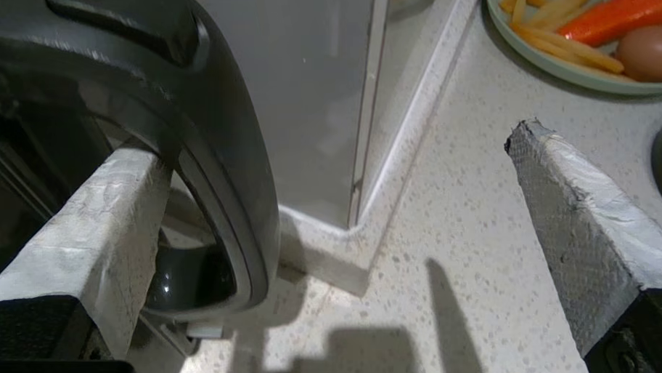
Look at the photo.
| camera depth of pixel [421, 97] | 31.9 cm |
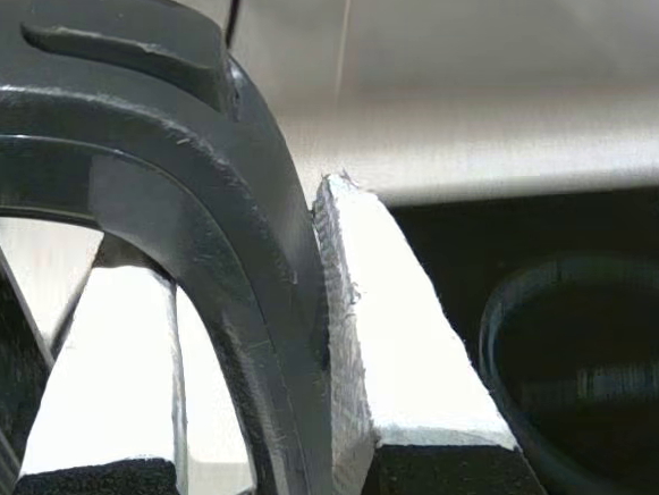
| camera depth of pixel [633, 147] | 65.6 cm |
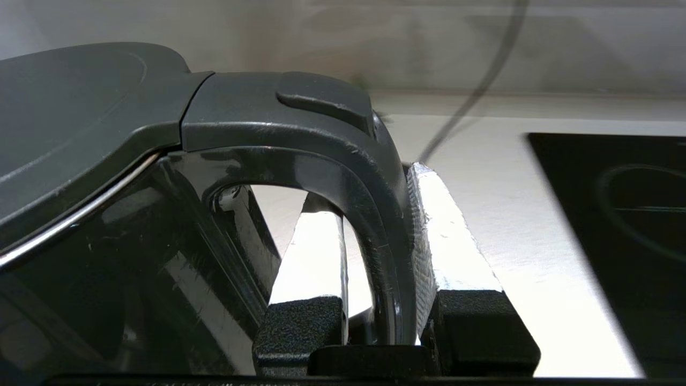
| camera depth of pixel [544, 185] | 53.8 cm |
